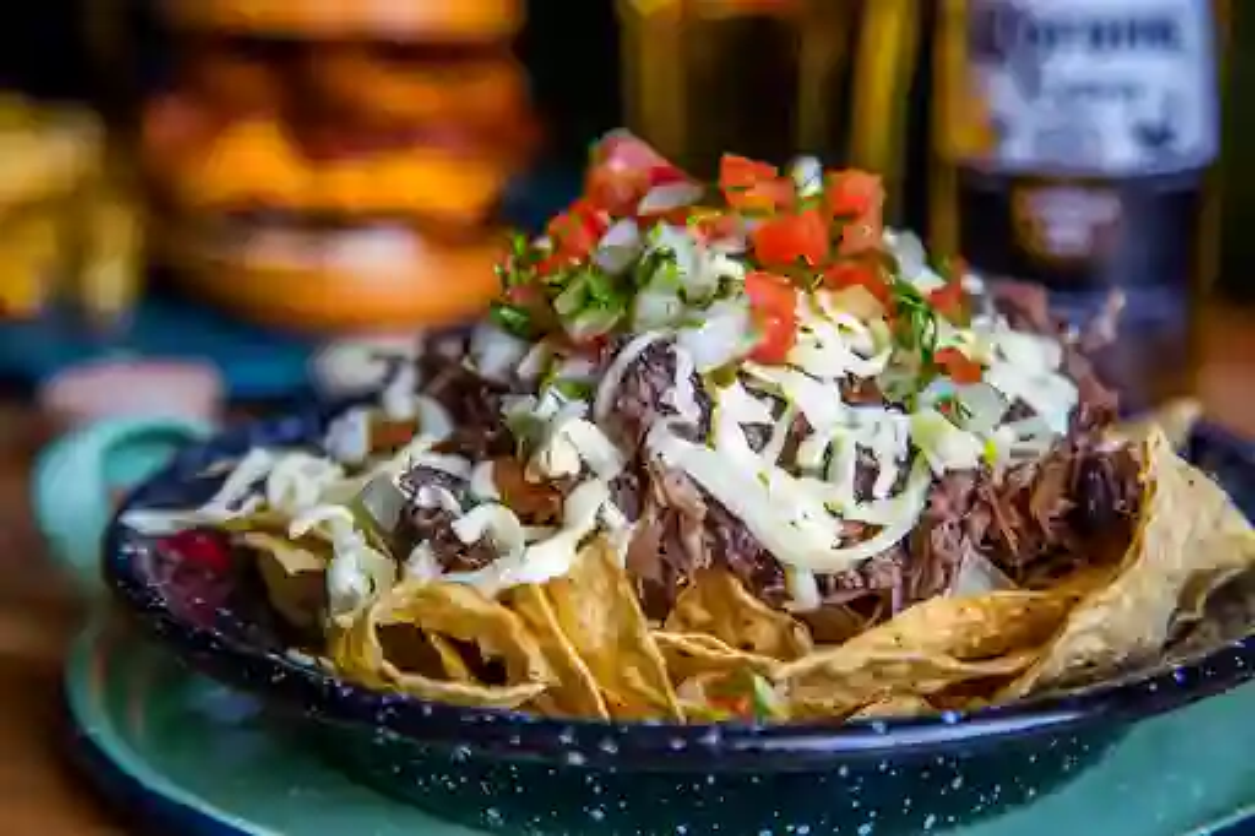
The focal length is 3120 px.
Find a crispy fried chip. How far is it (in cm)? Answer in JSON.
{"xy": [925, 650], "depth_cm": 53.1}
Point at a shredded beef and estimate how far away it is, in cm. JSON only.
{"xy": [707, 535], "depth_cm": 54.3}
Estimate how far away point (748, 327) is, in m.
0.557
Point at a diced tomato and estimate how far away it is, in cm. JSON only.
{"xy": [626, 172], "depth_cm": 61.2}
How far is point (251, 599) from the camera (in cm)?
59.2
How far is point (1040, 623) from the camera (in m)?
0.545
